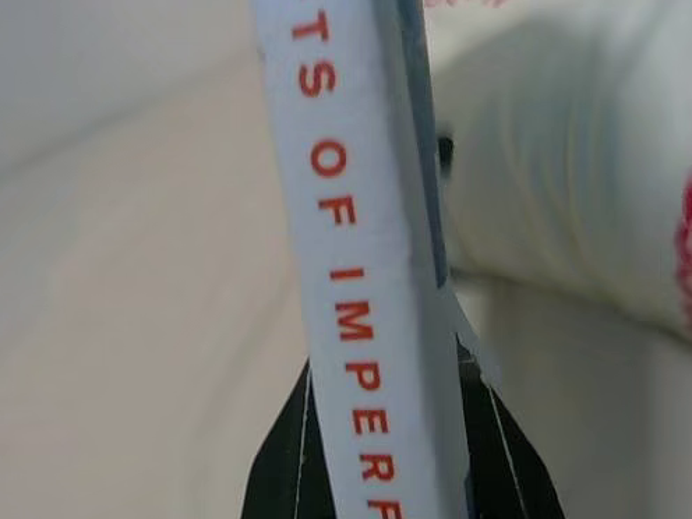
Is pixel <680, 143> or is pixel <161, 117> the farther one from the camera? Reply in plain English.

Pixel <161, 117> is farther.

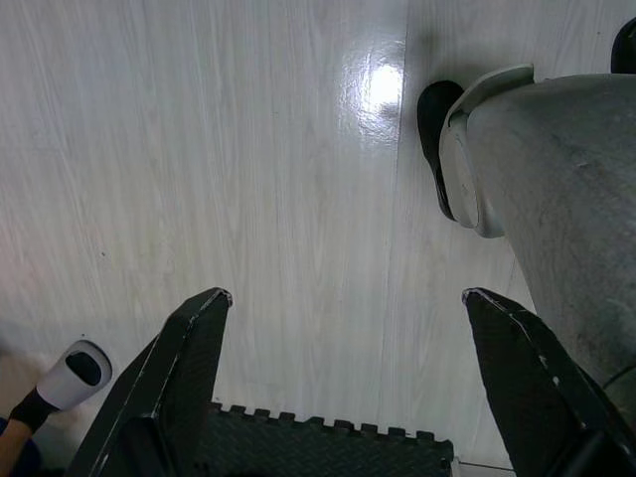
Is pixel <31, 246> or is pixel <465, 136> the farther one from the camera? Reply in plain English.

Pixel <31, 246> is farther.

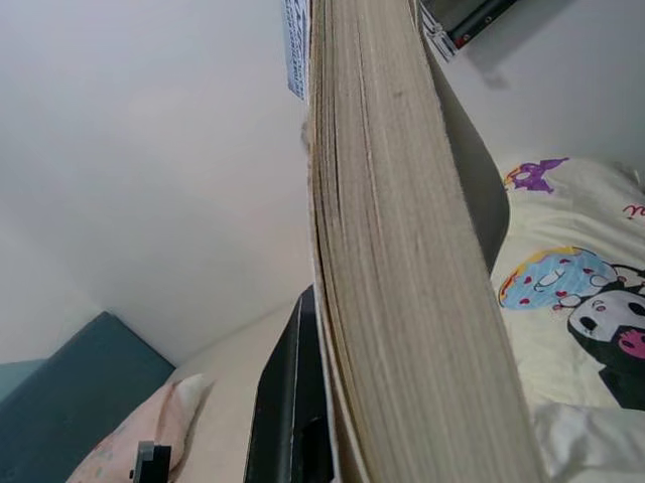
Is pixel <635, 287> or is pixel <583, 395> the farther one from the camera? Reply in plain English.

Pixel <635, 287> is farther.

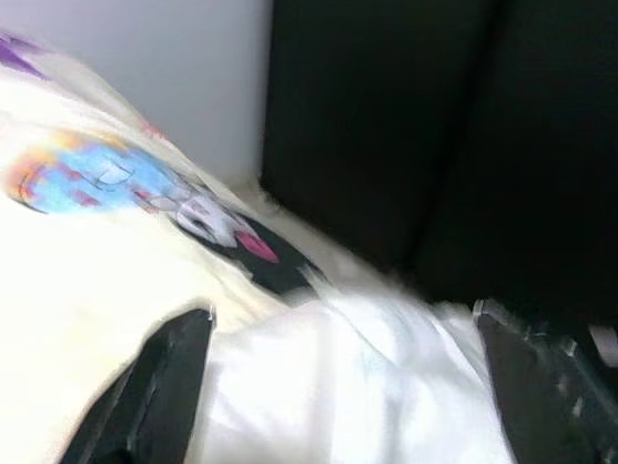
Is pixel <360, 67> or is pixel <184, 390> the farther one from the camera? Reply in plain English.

Pixel <360, 67> is farther.

